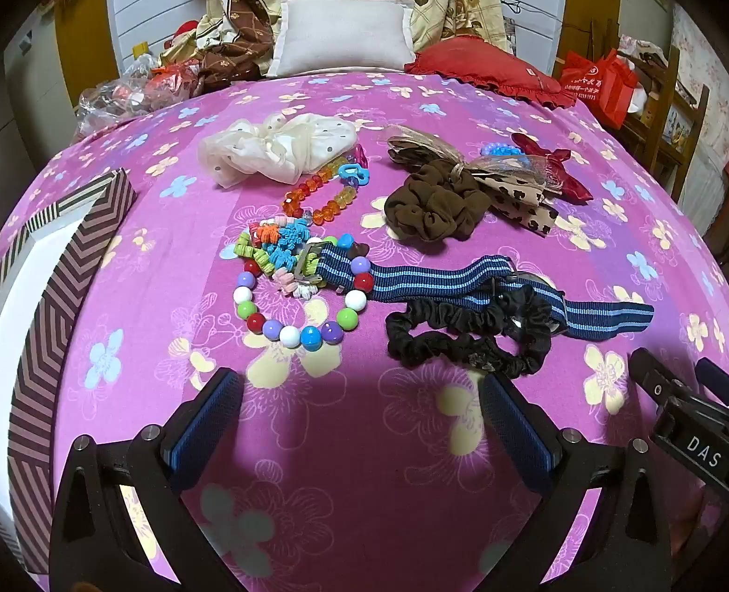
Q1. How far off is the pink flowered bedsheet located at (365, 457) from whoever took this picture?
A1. Approx. 9.7 centimetres.

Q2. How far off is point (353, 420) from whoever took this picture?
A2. Approx. 10.5 centimetres.

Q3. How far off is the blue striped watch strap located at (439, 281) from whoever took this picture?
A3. Approx. 13.3 centimetres.

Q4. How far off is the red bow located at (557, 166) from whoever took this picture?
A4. Approx. 19.9 centimetres.

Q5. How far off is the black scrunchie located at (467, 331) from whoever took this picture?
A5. Approx. 12.3 centimetres.

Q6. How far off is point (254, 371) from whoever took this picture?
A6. Approx. 11.6 centimetres.

